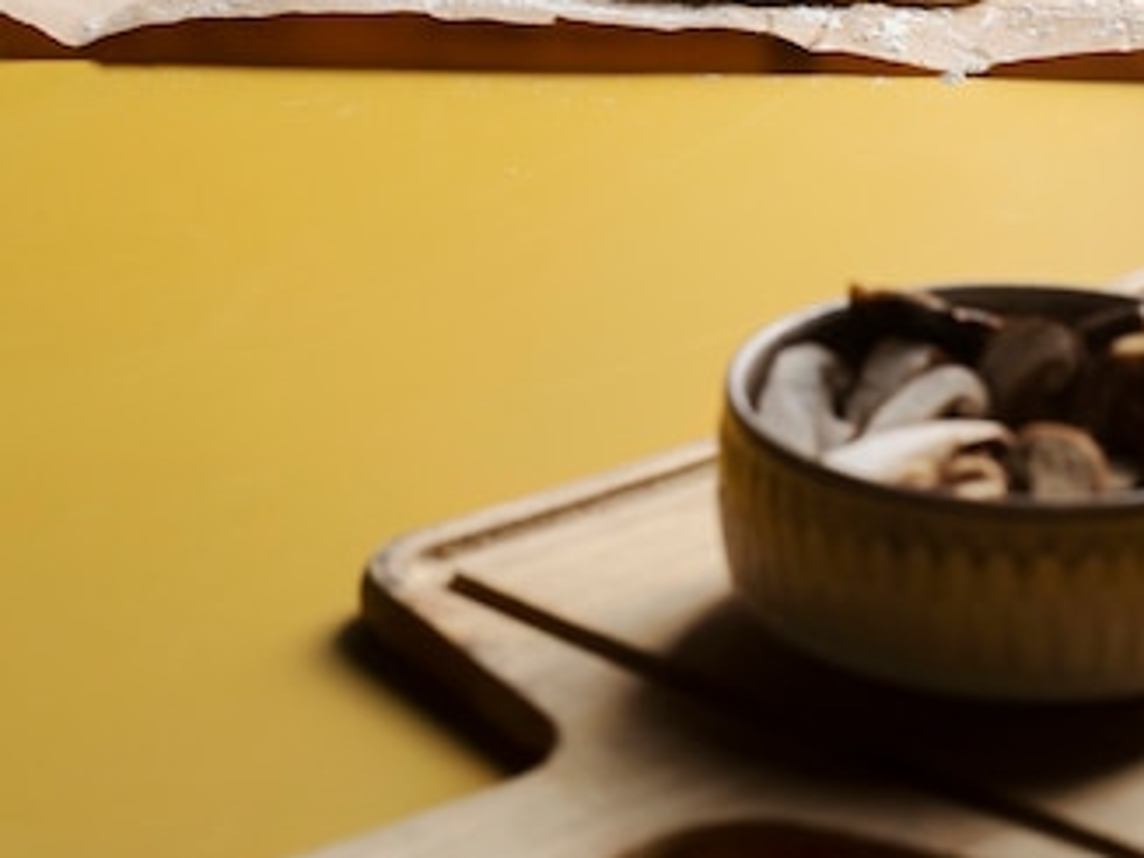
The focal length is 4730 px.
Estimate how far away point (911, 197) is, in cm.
136.1
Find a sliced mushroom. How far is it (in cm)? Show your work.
Position in the image: (914, 450)
Edges: (827, 467), (1005, 432)
Size in pixels = sqrt((1005 - 827)**2 + (467 - 432)**2) = 181 px
True size ~ 3.7 cm
Depth = focal length * true size / size in pixels = 4730 * 3.7 / 181 = 96.7 cm
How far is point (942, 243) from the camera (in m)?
1.320
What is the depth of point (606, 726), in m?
0.964
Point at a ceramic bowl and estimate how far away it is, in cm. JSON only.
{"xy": [1023, 551], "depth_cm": 92.6}
